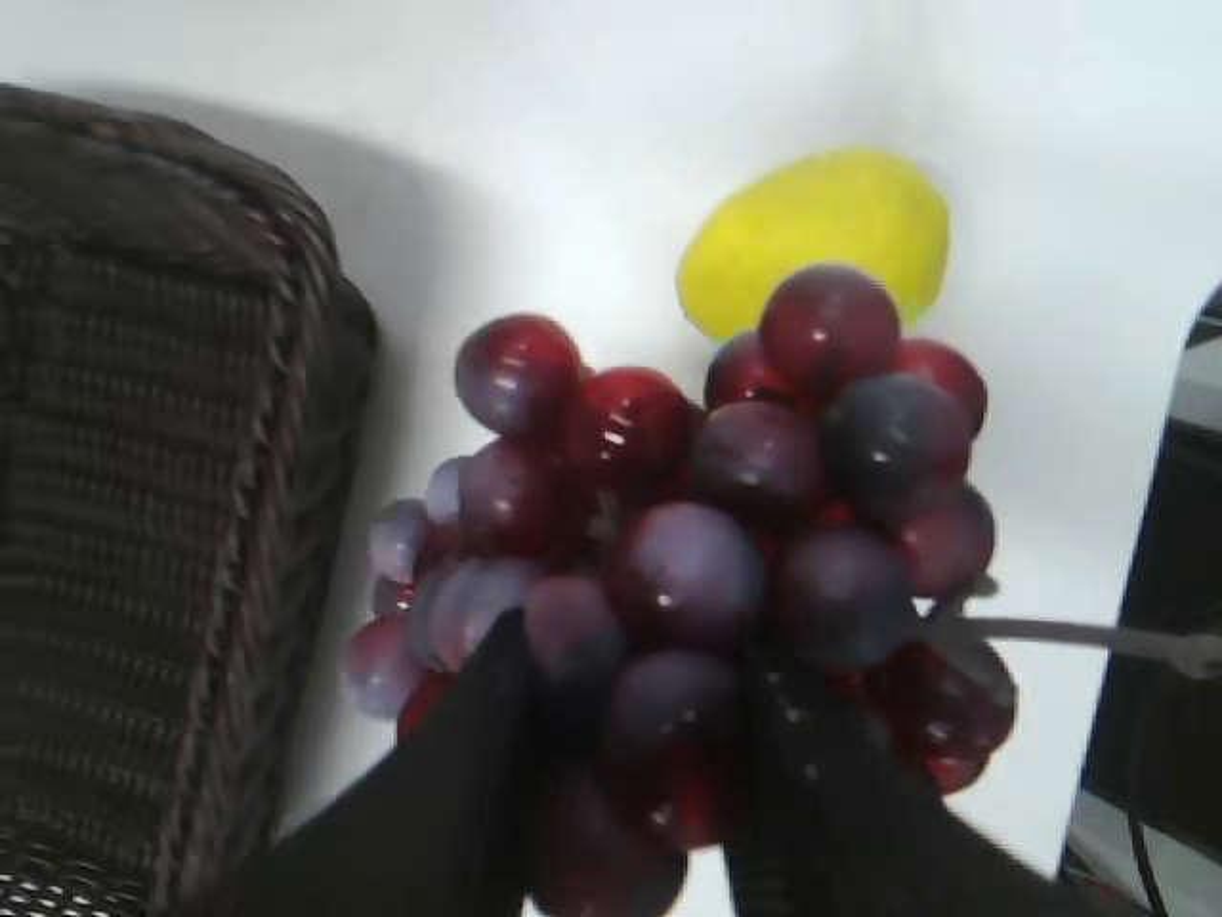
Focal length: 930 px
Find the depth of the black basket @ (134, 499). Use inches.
15 inches.

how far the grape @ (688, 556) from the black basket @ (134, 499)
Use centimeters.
Approximately 35 centimeters.

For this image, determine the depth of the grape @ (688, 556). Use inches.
I'd estimate 4 inches.

